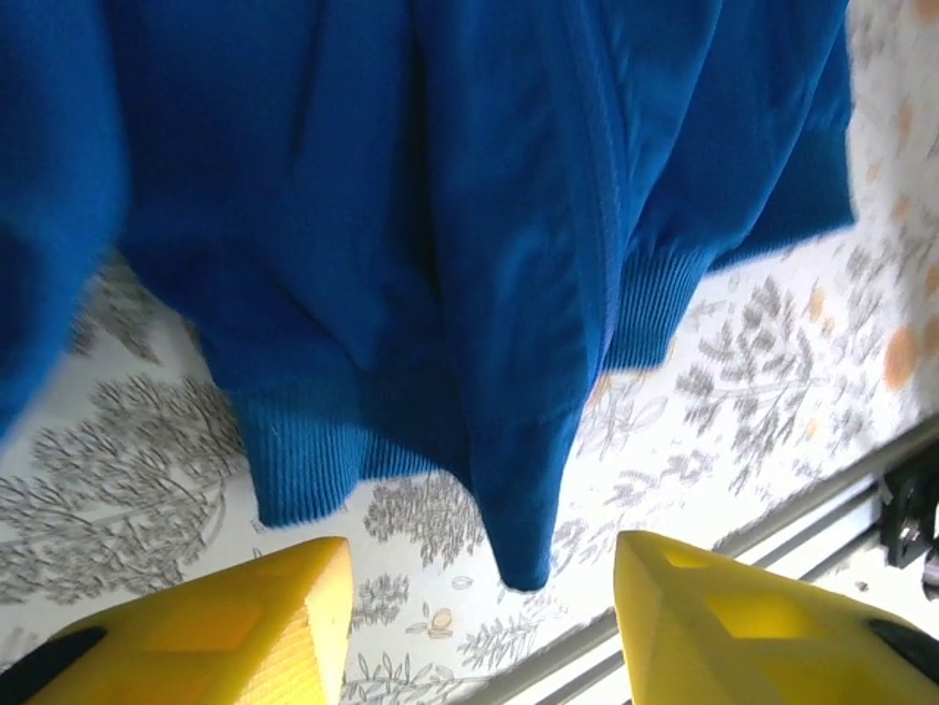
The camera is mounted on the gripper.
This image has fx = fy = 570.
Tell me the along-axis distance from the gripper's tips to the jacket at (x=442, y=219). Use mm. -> 50 millimeters
